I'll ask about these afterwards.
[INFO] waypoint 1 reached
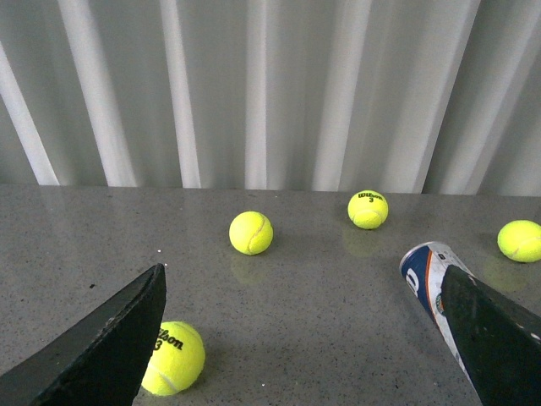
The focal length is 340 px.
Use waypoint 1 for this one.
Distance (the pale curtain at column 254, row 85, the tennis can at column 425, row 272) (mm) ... 422
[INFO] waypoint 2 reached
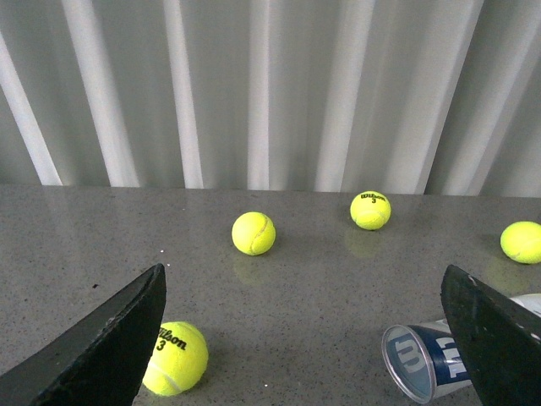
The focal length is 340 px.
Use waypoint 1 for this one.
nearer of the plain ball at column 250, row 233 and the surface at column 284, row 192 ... plain ball at column 250, row 233
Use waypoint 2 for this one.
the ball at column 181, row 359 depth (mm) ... 311
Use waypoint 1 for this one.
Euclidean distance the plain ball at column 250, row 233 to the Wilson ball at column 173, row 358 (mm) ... 222
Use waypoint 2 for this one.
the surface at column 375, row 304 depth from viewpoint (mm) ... 452
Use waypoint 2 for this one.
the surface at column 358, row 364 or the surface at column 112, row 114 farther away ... surface at column 112, row 114
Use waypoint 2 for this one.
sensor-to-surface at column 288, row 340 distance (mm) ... 398
